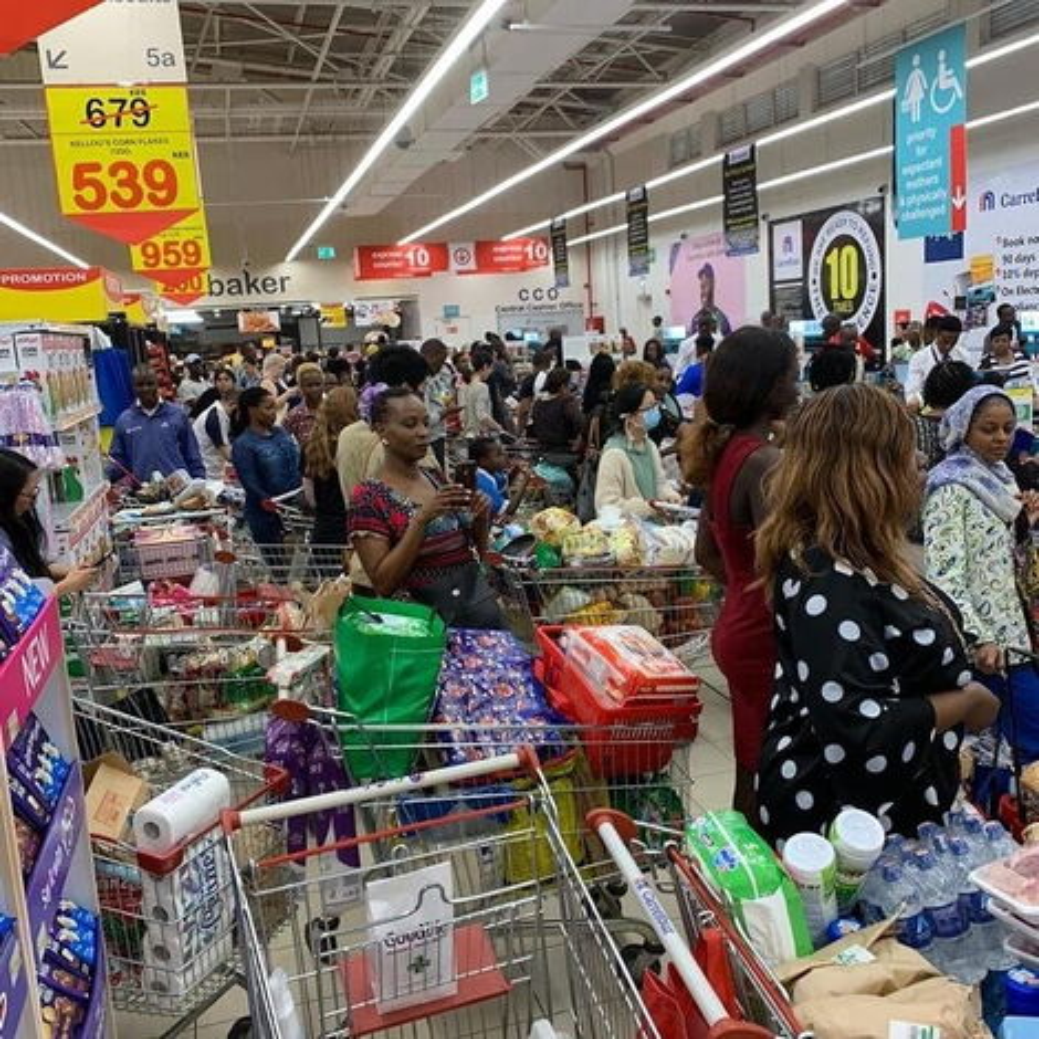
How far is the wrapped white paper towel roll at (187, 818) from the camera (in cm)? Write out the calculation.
Edges: (135, 844), (229, 780)
Actual size ~ 25.5 cm
Size in pixels = sqrt((229 - 135)**2 + (844 - 780)**2) = 114 px
Focal length ~ 1040 px
Distance from the camera = focal length * actual size / size in pixels = 1040 * 25.5 / 114 = 232.6 cm
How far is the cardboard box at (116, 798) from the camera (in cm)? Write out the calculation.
Edges: (130, 766), (90, 834)
Actual size ~ 19.5 cm
Size in pixels = sqrt((130 - 90)**2 + (834 - 766)**2) = 79 px
Distance from the camera = focal length * actual size / size in pixels = 1040 * 19.5 / 79 = 256.7 cm
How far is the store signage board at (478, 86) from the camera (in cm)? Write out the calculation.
Edges: (479, 68), (478, 104)
Actual size ~ 38.2 cm
Size in pixels = sqrt((479 - 478)**2 + (104 - 68)**2) = 36 px
Distance from the camera = focal length * actual size / size in pixels = 1040 * 38.2 / 36 = 1103.6 cm
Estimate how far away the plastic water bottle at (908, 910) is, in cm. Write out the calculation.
Edges: (894, 861), (917, 950)
Actual size ~ 14.7 cm
Size in pixels = sqrt((917 - 894)**2 + (950 - 861)**2) = 92 px
Distance from the camera = focal length * actual size / size in pixels = 1040 * 14.7 / 92 = 166.2 cm
